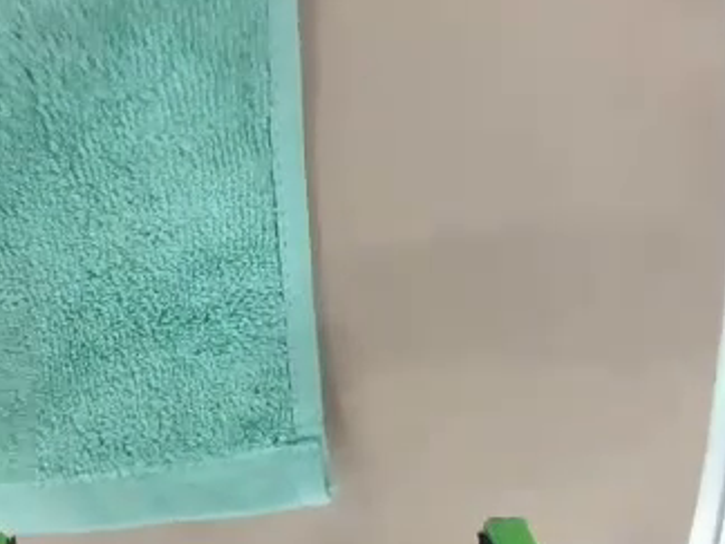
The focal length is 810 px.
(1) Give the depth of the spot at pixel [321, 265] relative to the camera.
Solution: Approximately 197 millimetres.
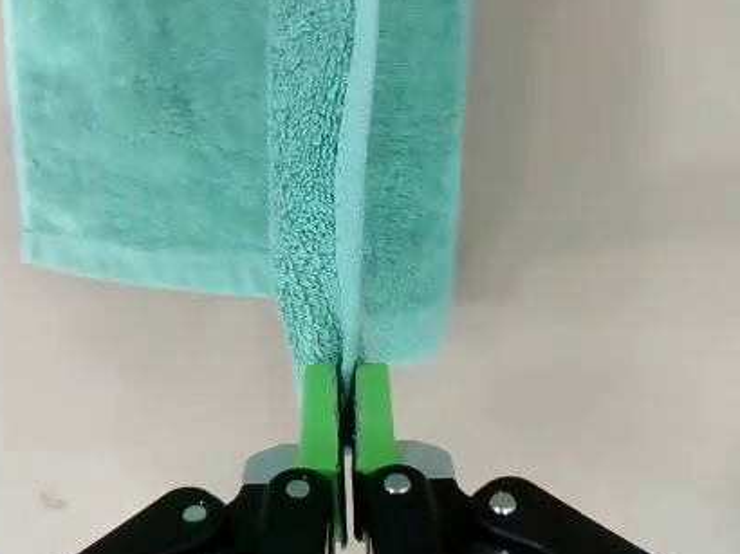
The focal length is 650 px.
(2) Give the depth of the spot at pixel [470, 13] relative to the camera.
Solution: Approximately 221 millimetres.
